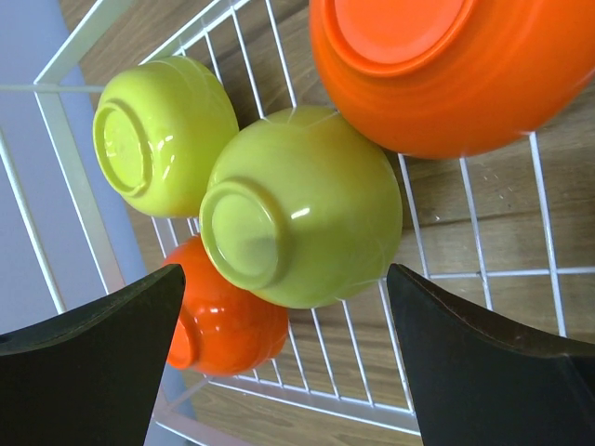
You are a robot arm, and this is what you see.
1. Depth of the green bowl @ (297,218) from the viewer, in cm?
about 15.4 cm
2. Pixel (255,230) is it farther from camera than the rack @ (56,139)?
no
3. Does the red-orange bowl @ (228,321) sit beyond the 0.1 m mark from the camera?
yes
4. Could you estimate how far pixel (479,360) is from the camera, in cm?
about 7.4 cm
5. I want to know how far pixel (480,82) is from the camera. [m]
about 0.108 m
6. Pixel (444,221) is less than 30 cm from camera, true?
yes
